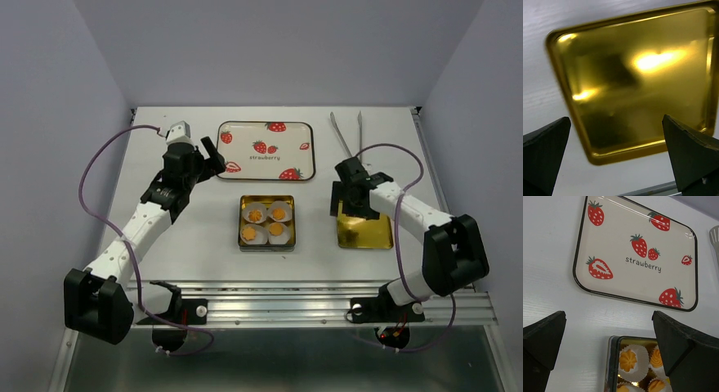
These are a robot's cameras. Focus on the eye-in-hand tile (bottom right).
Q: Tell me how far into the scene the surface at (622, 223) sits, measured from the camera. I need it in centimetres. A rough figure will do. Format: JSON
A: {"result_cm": 41}
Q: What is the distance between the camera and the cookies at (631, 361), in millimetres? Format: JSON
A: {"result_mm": 343}
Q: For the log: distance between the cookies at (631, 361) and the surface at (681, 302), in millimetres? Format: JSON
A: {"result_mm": 216}
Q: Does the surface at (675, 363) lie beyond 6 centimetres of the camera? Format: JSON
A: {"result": true}
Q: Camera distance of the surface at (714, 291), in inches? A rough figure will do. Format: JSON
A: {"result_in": 21}
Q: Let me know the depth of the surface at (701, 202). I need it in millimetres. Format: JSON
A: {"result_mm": 542}
